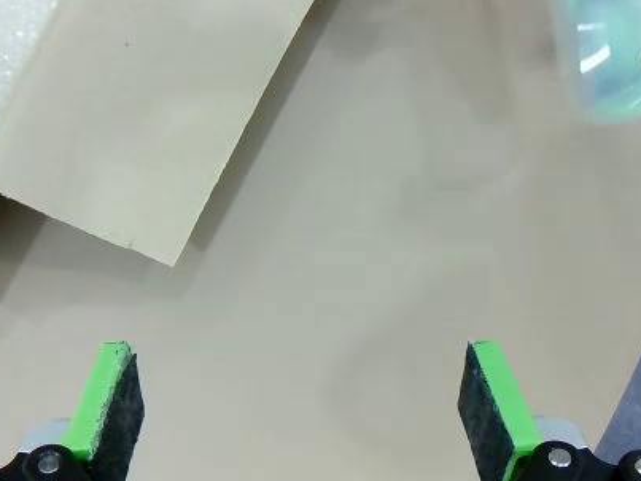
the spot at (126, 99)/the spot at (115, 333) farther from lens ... The spot at (115, 333)
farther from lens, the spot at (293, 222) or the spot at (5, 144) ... The spot at (293, 222)
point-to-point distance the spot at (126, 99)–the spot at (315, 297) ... 0.17 m
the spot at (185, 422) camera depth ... 0.37 m
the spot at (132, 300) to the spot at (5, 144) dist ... 0.14 m
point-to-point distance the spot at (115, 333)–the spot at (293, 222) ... 0.14 m
